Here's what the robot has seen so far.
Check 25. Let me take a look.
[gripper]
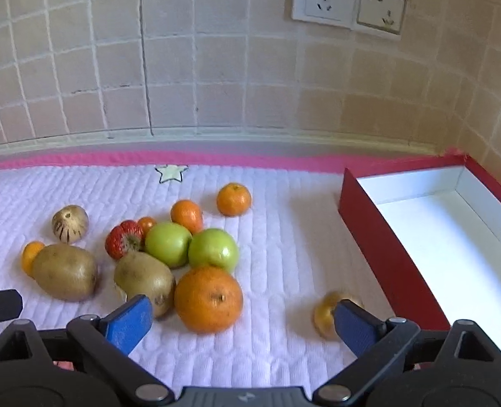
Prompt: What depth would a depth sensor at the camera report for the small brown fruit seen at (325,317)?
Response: Roughly 0.248 m

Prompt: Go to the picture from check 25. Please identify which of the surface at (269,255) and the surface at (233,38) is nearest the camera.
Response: The surface at (269,255)

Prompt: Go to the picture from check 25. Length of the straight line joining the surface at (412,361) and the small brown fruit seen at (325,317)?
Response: Roughly 0.181 m

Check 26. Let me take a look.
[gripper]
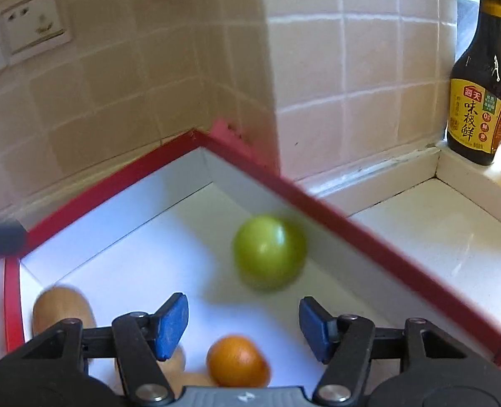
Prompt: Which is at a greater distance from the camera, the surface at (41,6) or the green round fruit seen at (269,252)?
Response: The surface at (41,6)

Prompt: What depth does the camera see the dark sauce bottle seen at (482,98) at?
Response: Roughly 0.270 m

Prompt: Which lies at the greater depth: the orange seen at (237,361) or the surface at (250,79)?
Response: The surface at (250,79)

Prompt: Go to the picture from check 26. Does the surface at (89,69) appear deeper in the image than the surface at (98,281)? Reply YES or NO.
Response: YES

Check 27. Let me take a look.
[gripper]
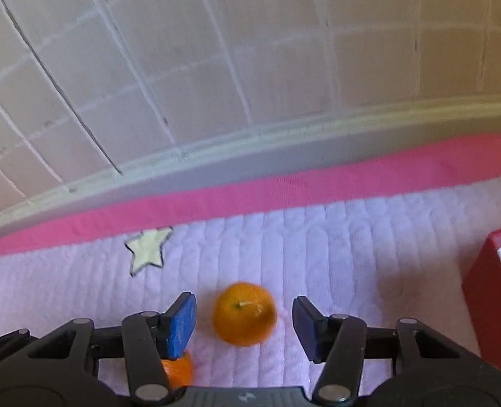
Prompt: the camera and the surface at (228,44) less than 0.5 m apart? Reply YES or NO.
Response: YES

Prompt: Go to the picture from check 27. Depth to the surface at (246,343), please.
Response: Roughly 0.177 m

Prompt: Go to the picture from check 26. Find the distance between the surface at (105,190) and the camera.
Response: Roughly 0.264 m

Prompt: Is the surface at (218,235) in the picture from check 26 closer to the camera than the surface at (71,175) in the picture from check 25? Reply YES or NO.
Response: YES

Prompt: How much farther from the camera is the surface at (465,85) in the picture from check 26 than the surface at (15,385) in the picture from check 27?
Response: 0.240 m

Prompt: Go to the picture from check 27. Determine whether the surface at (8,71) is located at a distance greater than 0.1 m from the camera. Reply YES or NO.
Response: YES

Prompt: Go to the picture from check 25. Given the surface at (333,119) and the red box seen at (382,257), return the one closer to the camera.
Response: The red box seen at (382,257)

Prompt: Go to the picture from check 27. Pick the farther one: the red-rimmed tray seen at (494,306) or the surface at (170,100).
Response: The surface at (170,100)

